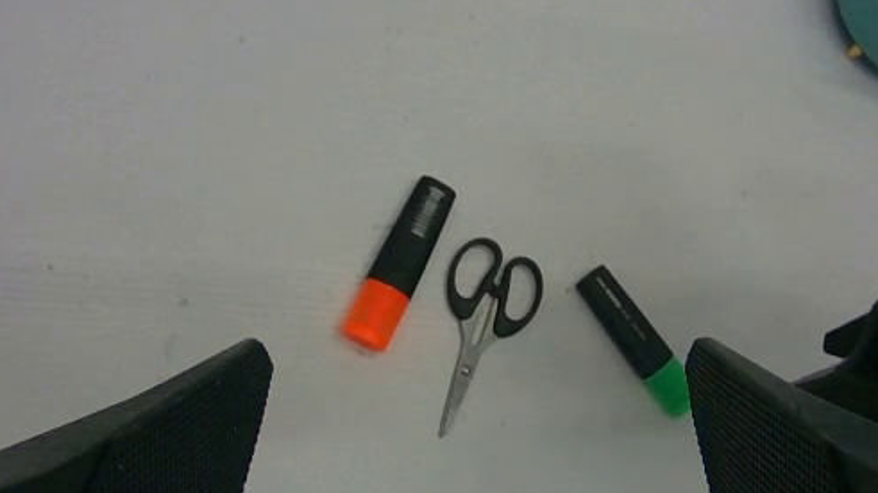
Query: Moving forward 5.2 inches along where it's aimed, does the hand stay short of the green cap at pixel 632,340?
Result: yes
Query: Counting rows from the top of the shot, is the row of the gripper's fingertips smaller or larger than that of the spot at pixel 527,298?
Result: larger
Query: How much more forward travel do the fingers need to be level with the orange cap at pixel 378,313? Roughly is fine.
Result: 6 inches
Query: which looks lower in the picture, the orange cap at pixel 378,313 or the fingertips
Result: the fingertips
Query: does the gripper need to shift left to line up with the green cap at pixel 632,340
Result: no
